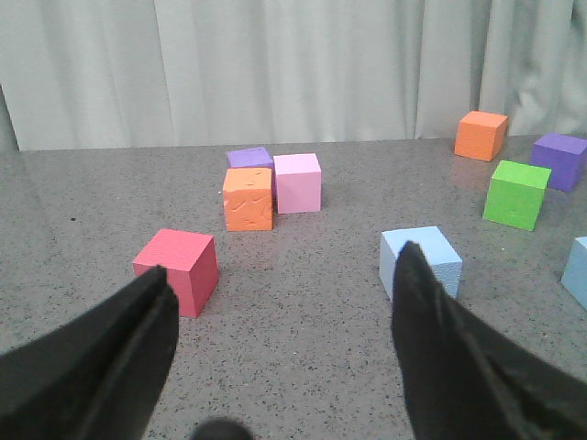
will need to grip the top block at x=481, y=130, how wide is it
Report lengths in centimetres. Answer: 7.4 centimetres.
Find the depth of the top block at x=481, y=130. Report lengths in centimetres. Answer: 72.2 centimetres.
